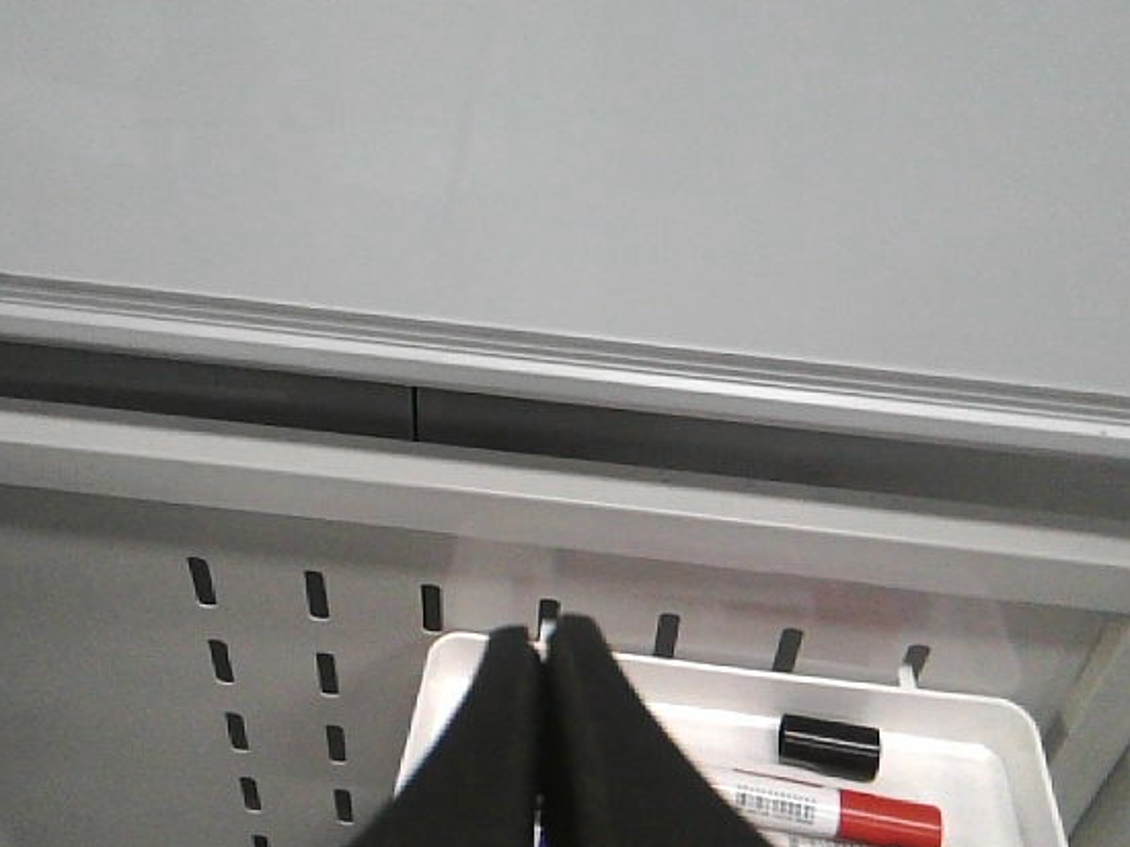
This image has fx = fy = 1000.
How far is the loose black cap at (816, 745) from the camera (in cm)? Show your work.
Real size ≈ 3.4 cm
Edges: (777, 739), (880, 757)
Apparent size = √((880 - 777)² + (757 - 739)²) = 105 px
Distance from the camera = focal length · real size / apparent size = 1000 · 3.4 / 105 = 32.4 cm
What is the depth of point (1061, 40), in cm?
21.4
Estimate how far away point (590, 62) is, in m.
0.227
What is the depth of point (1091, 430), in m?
0.266
